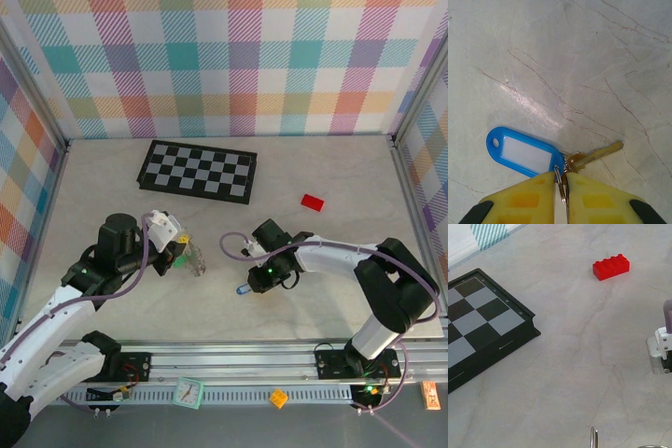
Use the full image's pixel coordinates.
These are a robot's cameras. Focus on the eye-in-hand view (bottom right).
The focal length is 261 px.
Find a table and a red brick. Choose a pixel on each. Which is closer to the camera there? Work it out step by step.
Table: pixel (580, 373), depth ≈ 36.6 cm
Red brick: pixel (611, 267), depth ≈ 48.2 cm
Compare the depths: 36.6 < 48.2
Answer: table
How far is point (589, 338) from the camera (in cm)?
40.5
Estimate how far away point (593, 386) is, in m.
0.353
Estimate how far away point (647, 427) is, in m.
0.313
